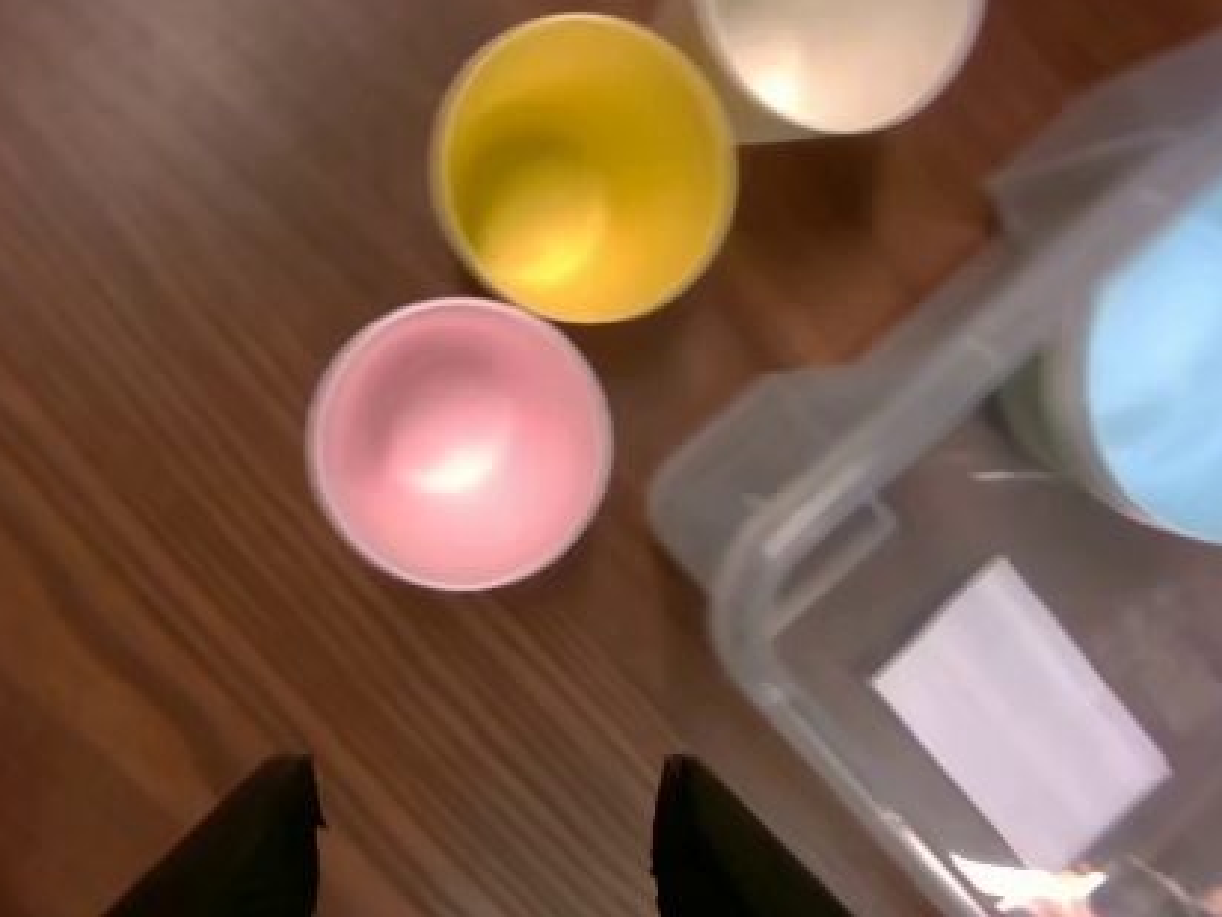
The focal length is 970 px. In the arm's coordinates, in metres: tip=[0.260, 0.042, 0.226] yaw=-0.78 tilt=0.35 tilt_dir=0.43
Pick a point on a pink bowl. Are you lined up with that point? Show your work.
Pink bowl: at (455, 416)
Spot straight below the gripper: (401, 470)
Gap right in the image ≈ 0.018 m
Gap up in the image ≈ 0.018 m
Image right, in the arm's axes = (cos(yaw), sin(yaw)) = (cos(-0.78), sin(-0.78)) = (0.711, -0.703)
Image up, in the arm's axes = (-sin(yaw), cos(yaw)) = (0.703, 0.711)
Move = gap right * image right + gap up * image up = 0.018 * (0.711, -0.703) + 0.018 * (0.703, 0.711) = (0.025, 0.000) m
Target = tip + move = (0.260, 0.042) + (0.025, 0.000) = (0.285, 0.042) m
Distance to move = sqrt(0.025^2 + 0.000^2) = 0.025 m
Lined up (within 0.02 m)? 0.025 >= 0.02, so no
